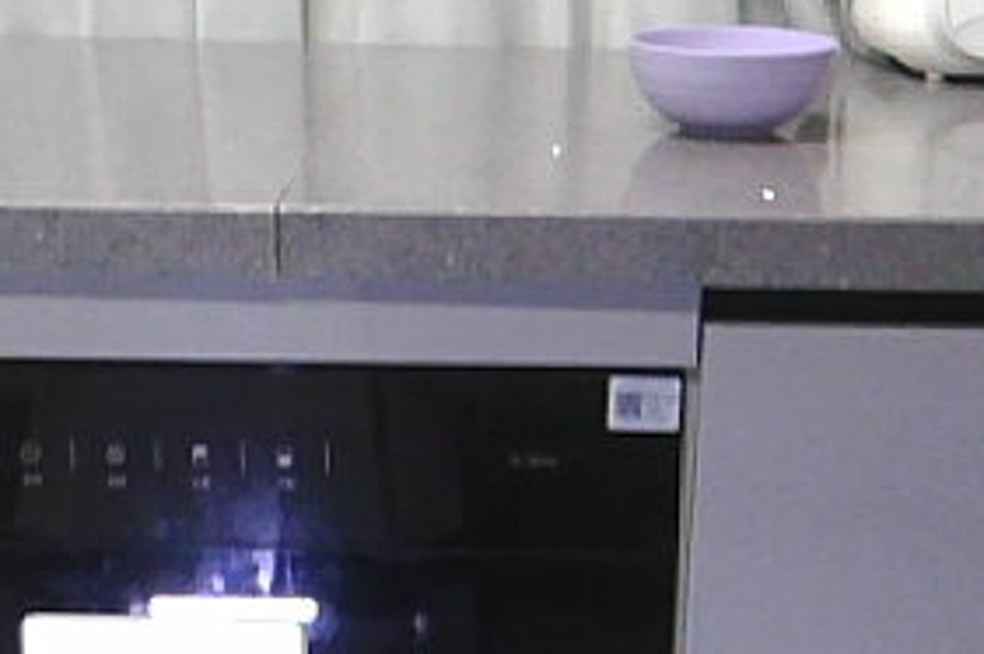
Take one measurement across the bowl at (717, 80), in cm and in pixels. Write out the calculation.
Physical size ≈ 11.3 cm
Edges: (639, 80), (821, 80)
Size in pixels = 821 − 639 = 182 px
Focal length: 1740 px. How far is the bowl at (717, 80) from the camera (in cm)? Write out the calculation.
Distance = focal length × physical size ÷ size in pixels = 1740 × 11.3 ÷ 182 = 108.0 cm
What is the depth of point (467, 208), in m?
0.918
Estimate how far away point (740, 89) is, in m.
1.068
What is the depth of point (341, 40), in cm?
151.8
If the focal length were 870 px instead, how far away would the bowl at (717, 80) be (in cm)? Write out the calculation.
Distance = focal length × physical size ÷ size in pixels = 870 × 11.3 ÷ 182 = 54.0 cm
